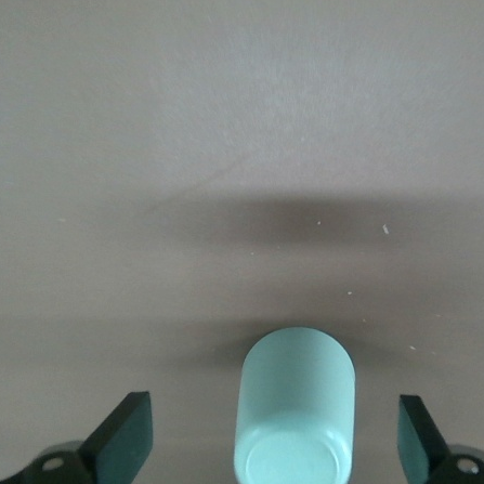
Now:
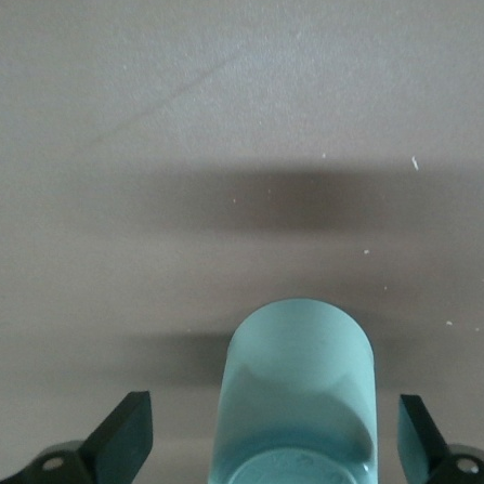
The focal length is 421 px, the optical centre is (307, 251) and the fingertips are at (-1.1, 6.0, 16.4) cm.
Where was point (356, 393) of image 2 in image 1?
[339, 398]
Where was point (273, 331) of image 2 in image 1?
[279, 352]
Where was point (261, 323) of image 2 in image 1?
[269, 345]
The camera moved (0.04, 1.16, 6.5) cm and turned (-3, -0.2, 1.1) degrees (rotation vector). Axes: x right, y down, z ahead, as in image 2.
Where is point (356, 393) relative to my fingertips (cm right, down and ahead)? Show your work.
Match in image 1: (339, 398)
Lens distortion: small
With the camera's turn undone = (339, 398) rotated by (3, 0.2, -1.1) degrees = (342, 373)
Disparity in y = 373 - 393 = -20 px
Pixels from centre = 373 - 251 = 122 px
Depth = (focal length · move down - pixels from centre · move ahead) / disparity = (421 · 1.16 - 122 · 6.5) / (-20) = (488.36 - 793) / (-20) = -304.64 / (-20) = 15.2 cm
Right of the camera = (x - centre x) · depth / focal length = (356 - 307) · 15.2 / 421 = 1.8 cm
Down from the camera = (y - centre y) · depth / focal length = (393 - 251) · 15.2 / 421 = 5.1 cm
From the fingertips = (right, down, depth) - fingertips = (1.8, 5.1, 15.2) - (-1.1, 6.0, 16.4) = (2.9, -0.9, -1.2) cm
Between the fingers? maybe
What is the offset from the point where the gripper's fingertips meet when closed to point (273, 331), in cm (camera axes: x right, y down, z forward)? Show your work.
Match in image 1: (279, 352)
Lens distortion: small
With the camera's turn undone = (279, 352) rotated by (3, 0.2, -1.1) degrees = (282, 329)
Disparity in x = 282 - 273 = 9 px, too small to triangulate
Depth by eye ≈ 18.1 cm
Right of the camera = (x - centre x) · depth / focal length = (273 - 307) · 18.1 / 421 = -1.5 cm
Down from the camera = (y - centre y) · depth / focal length = (331 - 251) · 18.1 / 421 = 3.4 cm
From the fingertips = (right, down, depth) - fingertips = (-1.5, 3.4, 18.1) - (-1.1, 6.0, 16.4) = (-0.4, -2.6, 1.7) cm
Between the fingers? no
